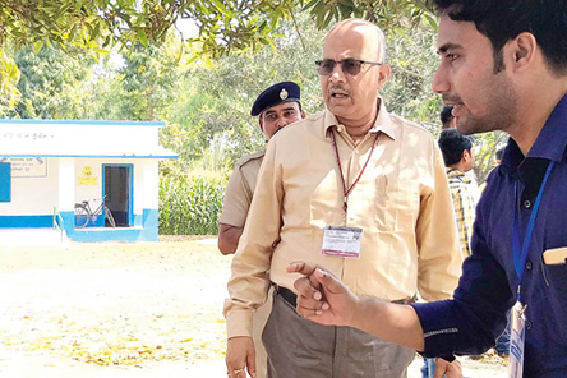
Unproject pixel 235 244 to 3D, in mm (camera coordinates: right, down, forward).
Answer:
(-282, 326, 4666)

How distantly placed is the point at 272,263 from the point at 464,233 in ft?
11.0

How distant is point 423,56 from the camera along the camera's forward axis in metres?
23.3

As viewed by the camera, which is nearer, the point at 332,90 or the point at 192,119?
the point at 332,90

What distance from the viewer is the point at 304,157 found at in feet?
11.1

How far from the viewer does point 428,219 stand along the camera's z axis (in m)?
3.43

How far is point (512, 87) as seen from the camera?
184cm

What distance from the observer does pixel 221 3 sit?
5375 millimetres

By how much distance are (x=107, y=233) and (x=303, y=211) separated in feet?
80.6

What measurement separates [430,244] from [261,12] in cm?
266

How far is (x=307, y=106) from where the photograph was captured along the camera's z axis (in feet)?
90.0

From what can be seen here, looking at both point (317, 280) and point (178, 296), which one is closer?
point (317, 280)

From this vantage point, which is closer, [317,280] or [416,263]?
[317,280]

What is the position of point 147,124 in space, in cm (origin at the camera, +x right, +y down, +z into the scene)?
(-465, -220, 2722)

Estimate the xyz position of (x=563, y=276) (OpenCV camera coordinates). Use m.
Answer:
(0.58, 0.18, 1.68)

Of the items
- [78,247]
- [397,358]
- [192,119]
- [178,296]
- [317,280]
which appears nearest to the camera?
[317,280]

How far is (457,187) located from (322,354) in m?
3.51

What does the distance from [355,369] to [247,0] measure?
3074 millimetres

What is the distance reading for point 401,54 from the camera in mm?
23376

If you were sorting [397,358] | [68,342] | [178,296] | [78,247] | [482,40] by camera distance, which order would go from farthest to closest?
1. [78,247]
2. [178,296]
3. [68,342]
4. [397,358]
5. [482,40]

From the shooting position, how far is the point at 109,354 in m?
8.44

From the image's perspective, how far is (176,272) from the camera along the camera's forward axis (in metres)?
17.4

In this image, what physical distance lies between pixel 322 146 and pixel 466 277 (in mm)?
1367
